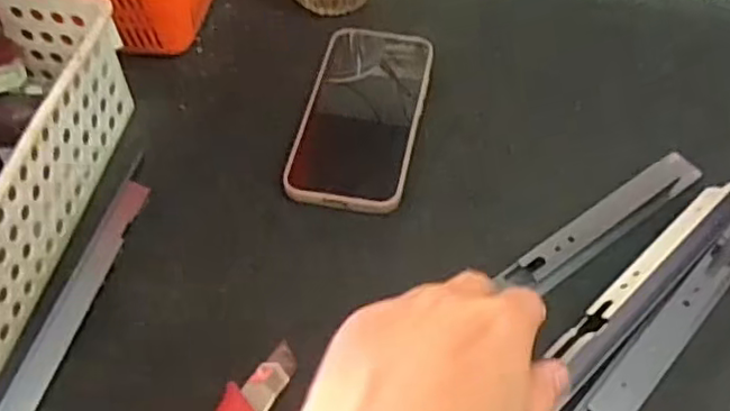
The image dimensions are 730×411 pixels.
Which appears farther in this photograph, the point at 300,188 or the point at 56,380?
the point at 300,188

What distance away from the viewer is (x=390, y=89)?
50.4cm

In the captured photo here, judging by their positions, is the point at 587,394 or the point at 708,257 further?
the point at 708,257

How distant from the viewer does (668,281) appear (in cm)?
39.7

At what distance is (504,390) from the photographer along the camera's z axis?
0.841 ft

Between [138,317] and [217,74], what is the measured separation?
20.6 cm

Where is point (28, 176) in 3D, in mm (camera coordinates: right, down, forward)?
(-185, -15, 399)

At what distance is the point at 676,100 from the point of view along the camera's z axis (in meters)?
0.53

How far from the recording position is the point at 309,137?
1.597 feet

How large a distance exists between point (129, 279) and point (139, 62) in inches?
7.58

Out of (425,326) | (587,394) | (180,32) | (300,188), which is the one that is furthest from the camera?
(180,32)

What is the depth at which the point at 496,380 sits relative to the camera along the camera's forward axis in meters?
0.25

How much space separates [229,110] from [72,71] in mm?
111

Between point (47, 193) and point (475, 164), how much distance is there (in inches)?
10.84

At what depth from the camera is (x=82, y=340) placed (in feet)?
1.30

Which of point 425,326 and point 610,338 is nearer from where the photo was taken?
point 425,326

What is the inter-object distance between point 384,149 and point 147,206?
0.514 ft

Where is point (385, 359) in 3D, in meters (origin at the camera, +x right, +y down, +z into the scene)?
(0.008, 0.056, 0.251)

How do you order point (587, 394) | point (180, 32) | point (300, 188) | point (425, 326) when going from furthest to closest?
point (180, 32)
point (300, 188)
point (587, 394)
point (425, 326)

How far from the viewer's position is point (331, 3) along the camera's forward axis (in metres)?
0.55

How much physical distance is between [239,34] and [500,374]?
392 mm

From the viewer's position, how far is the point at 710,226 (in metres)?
0.42

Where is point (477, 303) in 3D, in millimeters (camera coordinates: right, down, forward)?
(45, 39, 271)
